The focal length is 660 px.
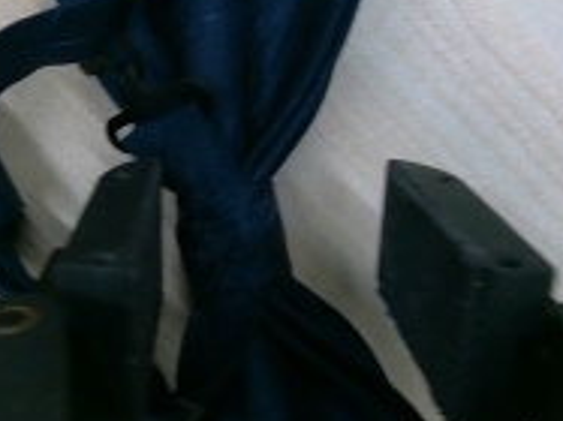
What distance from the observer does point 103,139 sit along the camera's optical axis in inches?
4.21

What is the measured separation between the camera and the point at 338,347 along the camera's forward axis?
10.1cm

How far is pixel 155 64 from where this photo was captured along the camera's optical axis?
96mm

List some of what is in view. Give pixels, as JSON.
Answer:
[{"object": "dark navy bow tie", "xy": [242, 22]}]

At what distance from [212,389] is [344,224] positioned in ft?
0.132

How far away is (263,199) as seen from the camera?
0.329 feet

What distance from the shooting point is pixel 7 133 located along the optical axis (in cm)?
11.4

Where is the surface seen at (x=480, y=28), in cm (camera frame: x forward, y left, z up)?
(12.1, -3.6, 3.3)

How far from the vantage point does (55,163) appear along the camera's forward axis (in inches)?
4.52

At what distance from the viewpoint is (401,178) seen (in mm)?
93

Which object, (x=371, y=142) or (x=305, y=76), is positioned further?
(x=371, y=142)

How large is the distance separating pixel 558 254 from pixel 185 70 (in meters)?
0.077

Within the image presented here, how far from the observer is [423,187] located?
90mm

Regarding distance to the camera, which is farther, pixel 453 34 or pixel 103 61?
pixel 453 34

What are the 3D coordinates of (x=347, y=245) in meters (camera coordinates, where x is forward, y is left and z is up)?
(0.123, -0.012, -0.006)

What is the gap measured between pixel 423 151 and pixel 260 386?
53mm
